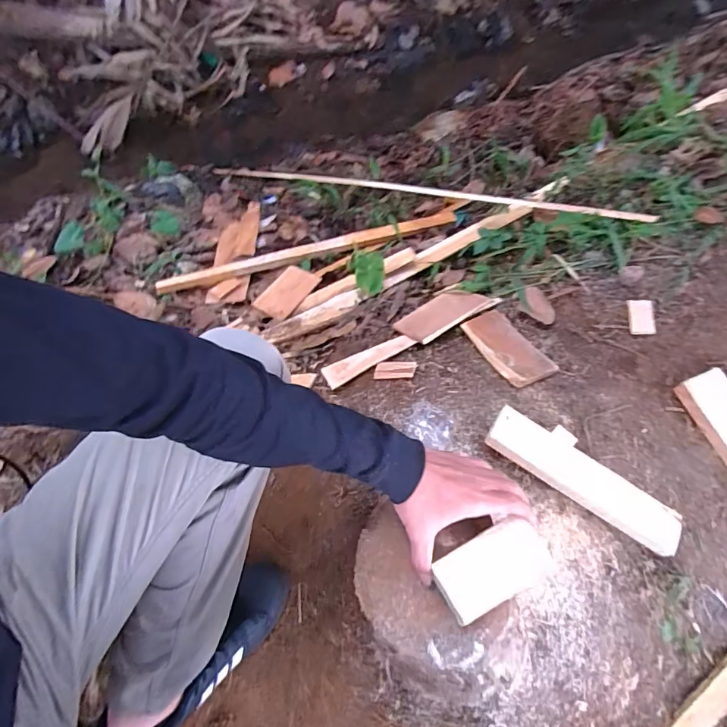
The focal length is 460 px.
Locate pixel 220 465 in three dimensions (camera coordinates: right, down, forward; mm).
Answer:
(-145, 104, 469)

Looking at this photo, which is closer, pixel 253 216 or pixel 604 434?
pixel 604 434

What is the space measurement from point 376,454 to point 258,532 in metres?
0.346

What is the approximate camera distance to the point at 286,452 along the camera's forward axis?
1.409ft

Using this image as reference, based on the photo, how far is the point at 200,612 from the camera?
1.663 feet

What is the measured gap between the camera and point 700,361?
765 millimetres

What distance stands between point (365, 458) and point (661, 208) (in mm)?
846

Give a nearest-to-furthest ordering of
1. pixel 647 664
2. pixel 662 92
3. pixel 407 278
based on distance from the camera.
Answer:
pixel 647 664, pixel 407 278, pixel 662 92

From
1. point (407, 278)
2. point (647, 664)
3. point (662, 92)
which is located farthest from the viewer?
point (662, 92)

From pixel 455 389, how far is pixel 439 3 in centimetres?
223.6

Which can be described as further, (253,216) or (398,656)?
(253,216)

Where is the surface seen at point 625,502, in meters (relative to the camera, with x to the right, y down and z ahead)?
(0.364, 0.194, 0.637)

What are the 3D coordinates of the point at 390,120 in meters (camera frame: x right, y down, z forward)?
(0.107, -0.990, 1.874)

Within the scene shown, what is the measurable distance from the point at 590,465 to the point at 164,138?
6.656 ft

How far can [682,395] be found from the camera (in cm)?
72.8

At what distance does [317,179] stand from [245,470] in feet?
3.917

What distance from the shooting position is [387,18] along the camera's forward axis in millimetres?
2160

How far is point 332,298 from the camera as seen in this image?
3.631ft

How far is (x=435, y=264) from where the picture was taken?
1122 millimetres

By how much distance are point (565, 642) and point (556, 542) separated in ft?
0.411

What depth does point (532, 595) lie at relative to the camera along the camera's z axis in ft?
2.064

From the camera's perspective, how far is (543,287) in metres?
0.922

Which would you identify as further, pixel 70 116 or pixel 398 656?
pixel 70 116
